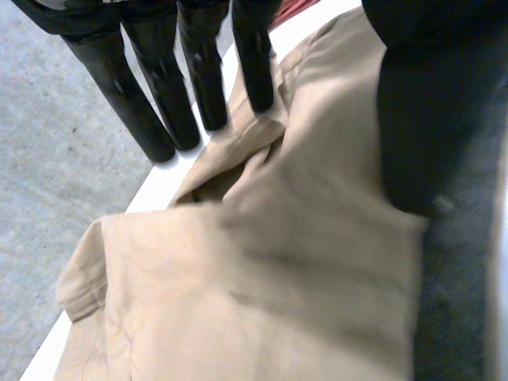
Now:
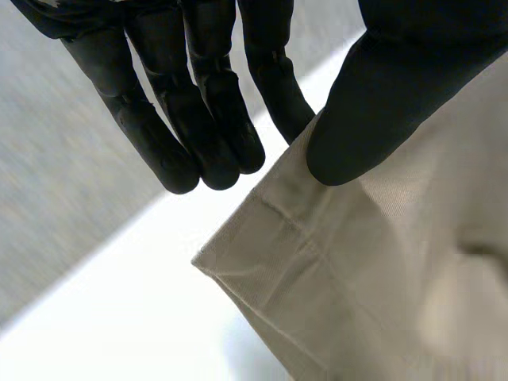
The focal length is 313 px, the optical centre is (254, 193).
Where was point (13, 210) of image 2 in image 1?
out of view
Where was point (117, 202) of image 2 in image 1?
[30, 305]
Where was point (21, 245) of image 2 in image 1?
out of view
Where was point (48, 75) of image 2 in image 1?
out of view
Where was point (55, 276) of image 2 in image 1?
out of view
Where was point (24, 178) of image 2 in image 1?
out of view
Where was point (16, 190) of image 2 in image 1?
out of view
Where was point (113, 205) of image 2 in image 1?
[27, 311]
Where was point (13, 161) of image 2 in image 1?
out of view
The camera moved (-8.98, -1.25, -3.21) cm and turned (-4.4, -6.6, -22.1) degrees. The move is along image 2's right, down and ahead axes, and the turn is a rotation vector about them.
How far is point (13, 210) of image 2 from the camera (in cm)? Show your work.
Match in image 1: out of view, so can't triangulate
Estimated depth ≈ 53.4 cm
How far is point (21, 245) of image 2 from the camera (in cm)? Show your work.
Match in image 1: out of view, so can't triangulate
Estimated depth ≈ 55.2 cm
